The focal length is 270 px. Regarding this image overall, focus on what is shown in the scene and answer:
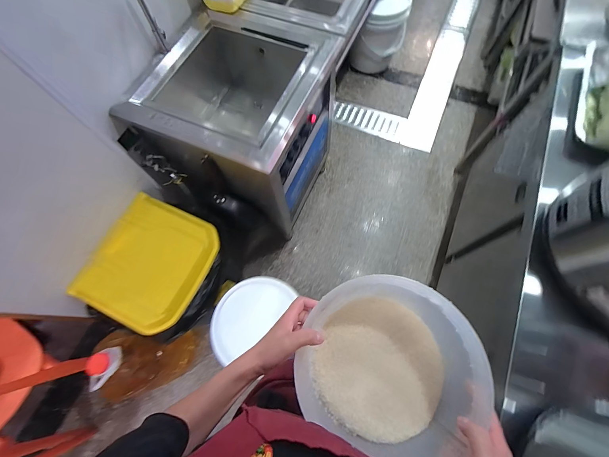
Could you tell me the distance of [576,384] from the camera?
58.4cm

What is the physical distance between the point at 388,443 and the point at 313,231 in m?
1.149

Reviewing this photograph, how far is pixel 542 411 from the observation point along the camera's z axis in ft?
1.765

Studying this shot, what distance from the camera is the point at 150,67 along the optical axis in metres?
0.929

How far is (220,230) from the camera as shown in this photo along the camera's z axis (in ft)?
3.738

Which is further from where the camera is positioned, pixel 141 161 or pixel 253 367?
pixel 141 161

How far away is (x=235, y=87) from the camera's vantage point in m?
1.210

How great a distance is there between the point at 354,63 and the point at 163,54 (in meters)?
1.368

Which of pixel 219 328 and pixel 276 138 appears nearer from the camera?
pixel 276 138

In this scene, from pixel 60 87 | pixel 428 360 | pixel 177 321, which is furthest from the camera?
pixel 177 321

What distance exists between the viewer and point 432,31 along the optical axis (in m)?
2.057

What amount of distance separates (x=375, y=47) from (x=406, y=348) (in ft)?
6.433

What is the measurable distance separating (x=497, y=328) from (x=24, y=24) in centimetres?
131.4

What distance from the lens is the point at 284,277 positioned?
56.96 inches

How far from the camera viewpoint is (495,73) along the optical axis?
1.788 metres

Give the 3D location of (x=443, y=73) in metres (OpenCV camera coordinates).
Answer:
(0.973, -1.083, 1.889)

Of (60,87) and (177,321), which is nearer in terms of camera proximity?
(60,87)

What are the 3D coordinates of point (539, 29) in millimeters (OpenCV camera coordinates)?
(1085, -920, 1250)

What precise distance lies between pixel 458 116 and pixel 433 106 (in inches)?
6.96

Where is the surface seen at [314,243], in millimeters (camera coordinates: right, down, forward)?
(56, 85, 1507)

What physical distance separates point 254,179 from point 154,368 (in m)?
0.869

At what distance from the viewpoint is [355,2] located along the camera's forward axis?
1.054m

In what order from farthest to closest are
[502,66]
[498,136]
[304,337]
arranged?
[502,66] > [498,136] > [304,337]
